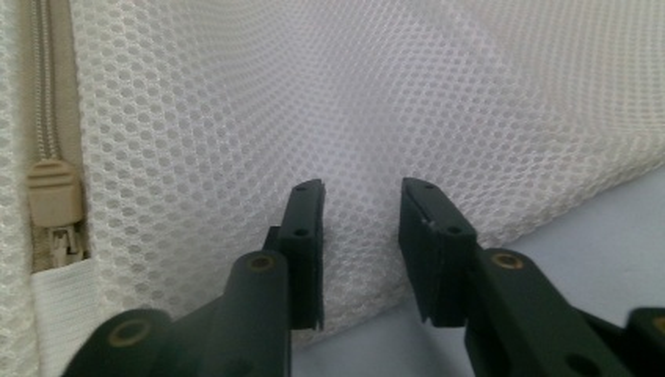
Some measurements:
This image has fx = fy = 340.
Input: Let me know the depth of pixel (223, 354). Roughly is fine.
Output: 5 centimetres
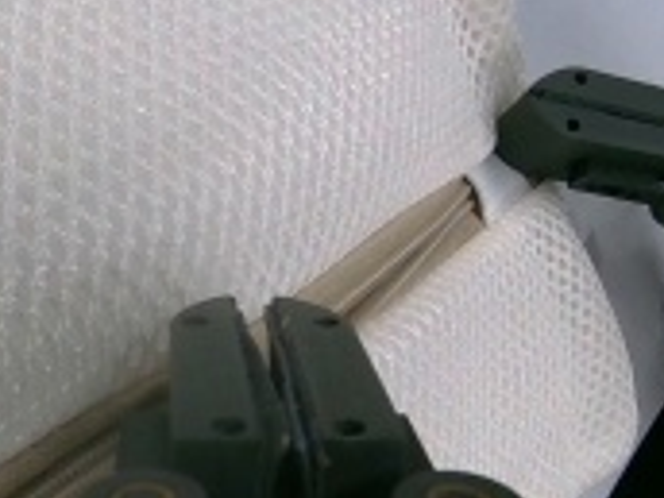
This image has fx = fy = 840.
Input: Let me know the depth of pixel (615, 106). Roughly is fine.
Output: 21 centimetres
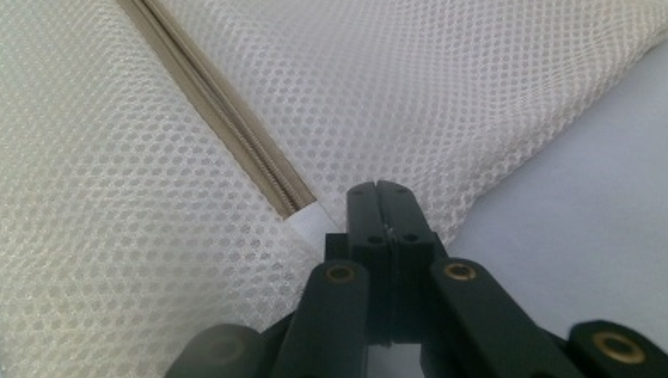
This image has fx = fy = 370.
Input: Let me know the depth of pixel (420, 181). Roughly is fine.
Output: 10 centimetres
